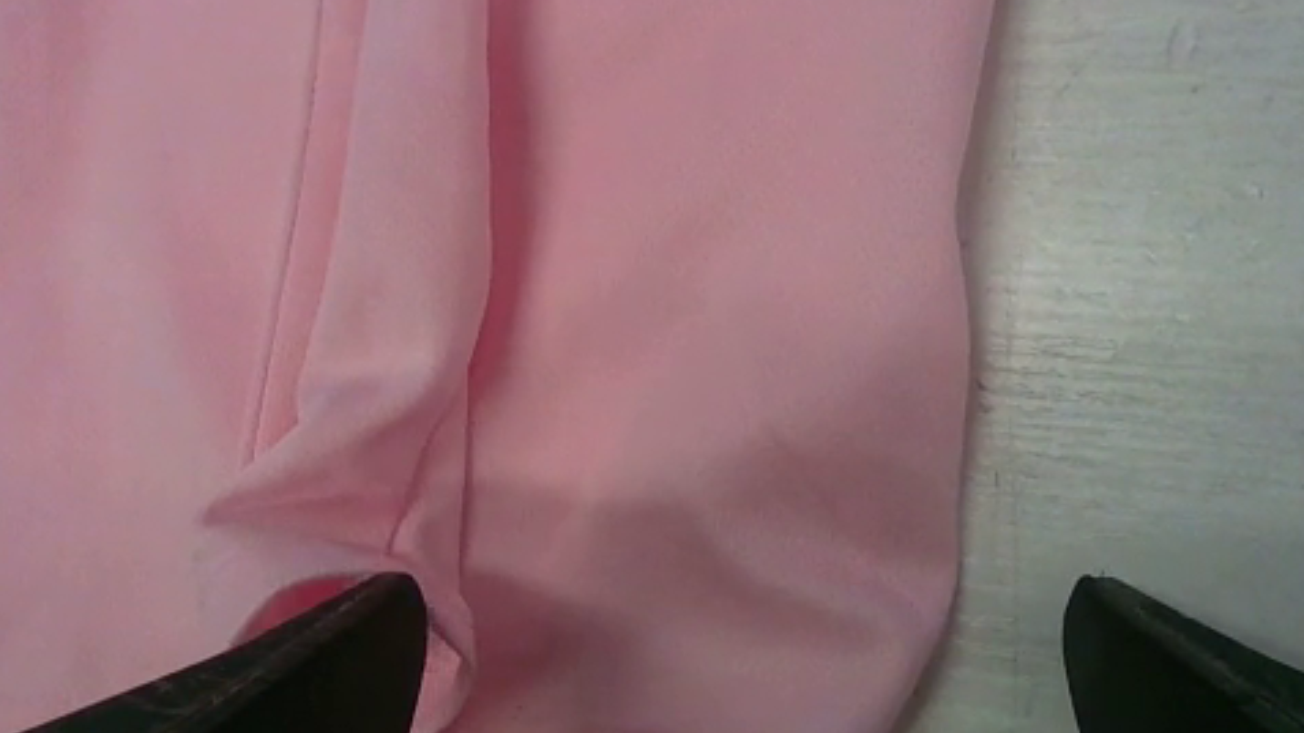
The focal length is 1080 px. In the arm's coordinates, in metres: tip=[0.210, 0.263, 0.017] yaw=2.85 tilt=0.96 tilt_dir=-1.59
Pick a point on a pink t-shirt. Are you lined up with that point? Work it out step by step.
Pink t-shirt: pixel (457, 173)
Going straight down, the gripper lands at: (752, 579)
Gap right in the picture ≈ -0.045 m
Gap up in the picture ≈ 0.063 m
Picture right, in the arm's axes = (cos(yaw), sin(yaw)) = (cos(2.85), sin(2.85)) = (-0.958, 0.287)
Picture up, in the arm's axes = (-sin(yaw), cos(yaw)) = (-0.287, -0.958)
Move = gap right * picture right + gap up * picture up = -0.045 * (-0.958, 0.287) + 0.063 * (-0.287, -0.958) = (0.025, -0.073) m
Goal = tip + move = (0.210, 0.263) + (0.025, -0.073) = (0.235, 0.190) m
Length of the move = sqrt(0.025^2 + (-0.073)^2) = 0.077 m
Lined up (within 0.02 m)? 0.077 >= 0.02, so no
